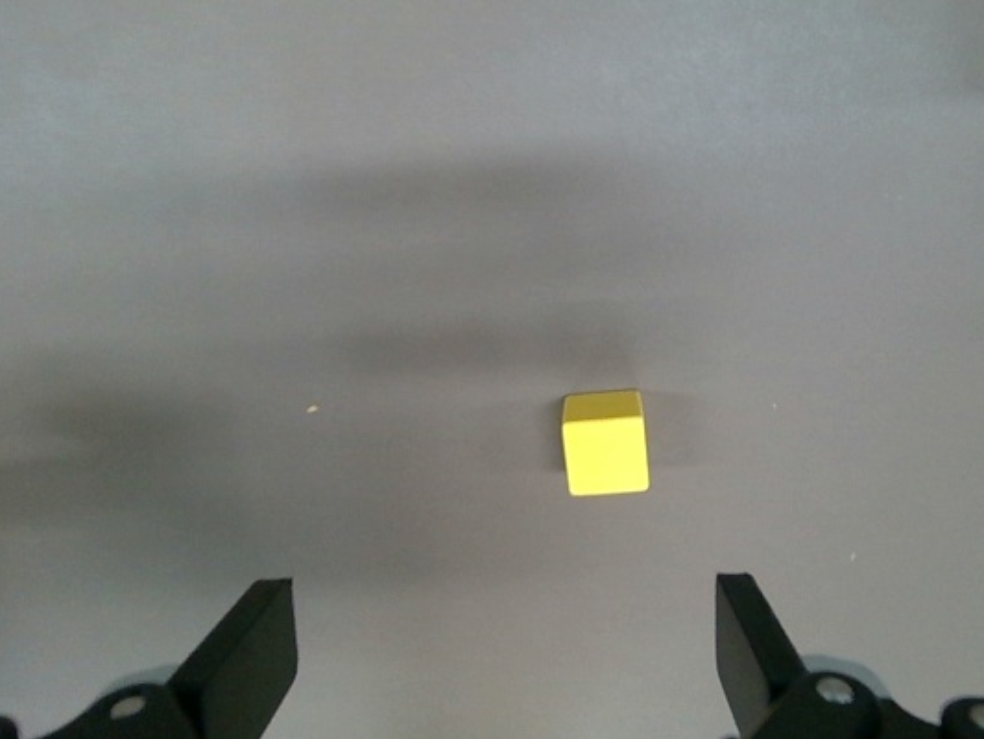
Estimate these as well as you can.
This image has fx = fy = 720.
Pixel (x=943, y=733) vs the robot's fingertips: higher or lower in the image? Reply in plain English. In the image, pixel (x=943, y=733) appears lower than the robot's fingertips.
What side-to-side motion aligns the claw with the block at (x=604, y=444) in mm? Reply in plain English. I'd say 45 mm right.
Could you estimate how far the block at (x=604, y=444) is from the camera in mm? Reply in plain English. I'd estimate 439 mm.
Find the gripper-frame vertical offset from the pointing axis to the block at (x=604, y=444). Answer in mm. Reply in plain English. Move the gripper 43 mm down.
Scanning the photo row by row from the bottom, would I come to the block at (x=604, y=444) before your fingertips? No.
